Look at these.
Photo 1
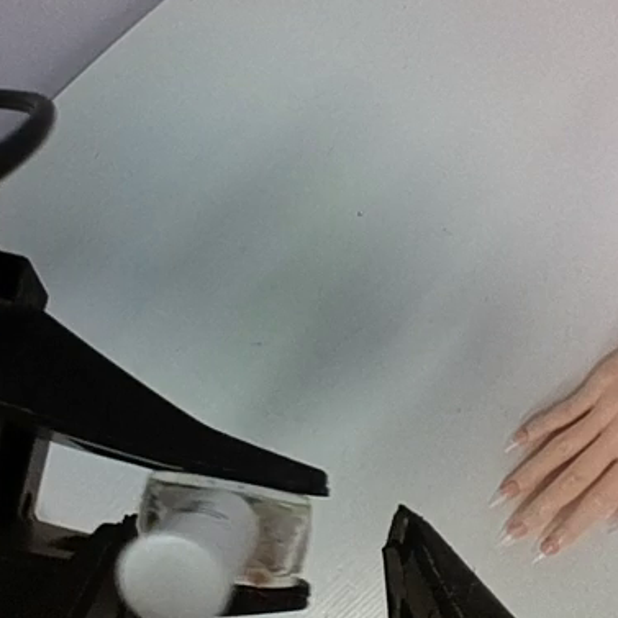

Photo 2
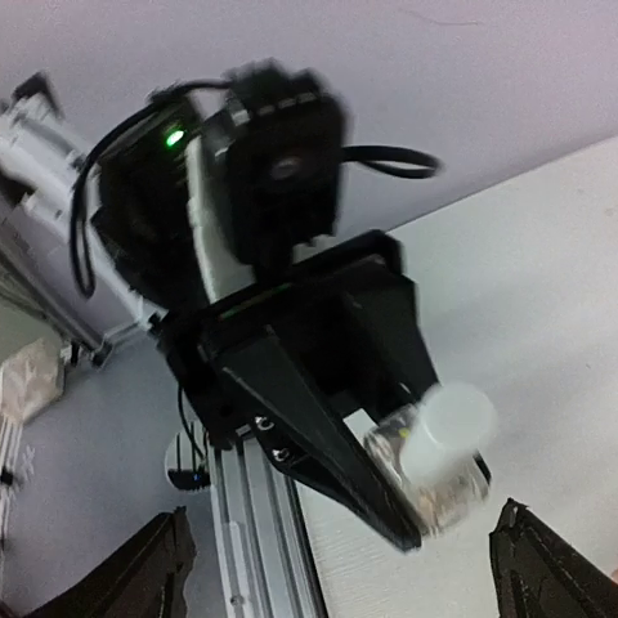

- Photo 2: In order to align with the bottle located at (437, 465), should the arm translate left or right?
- Right
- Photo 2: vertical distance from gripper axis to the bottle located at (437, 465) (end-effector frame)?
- Up: 0.006 metres
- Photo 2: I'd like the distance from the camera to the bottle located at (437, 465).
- Around 0.105 metres
